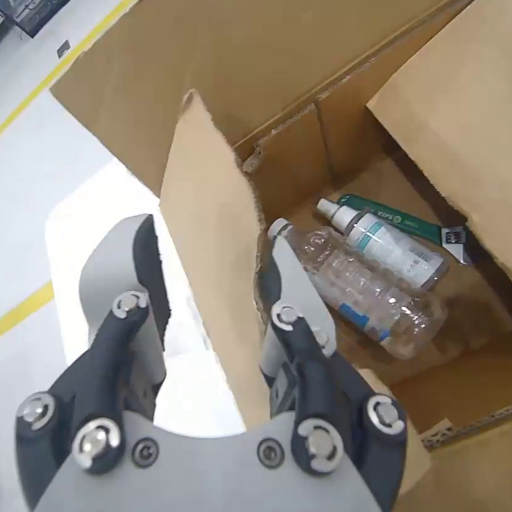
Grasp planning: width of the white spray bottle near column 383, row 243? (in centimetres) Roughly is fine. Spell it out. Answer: Four centimetres
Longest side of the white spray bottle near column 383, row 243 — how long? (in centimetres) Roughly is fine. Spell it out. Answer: Thirteen centimetres
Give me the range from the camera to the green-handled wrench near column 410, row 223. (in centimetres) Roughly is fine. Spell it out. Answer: Thirty centimetres
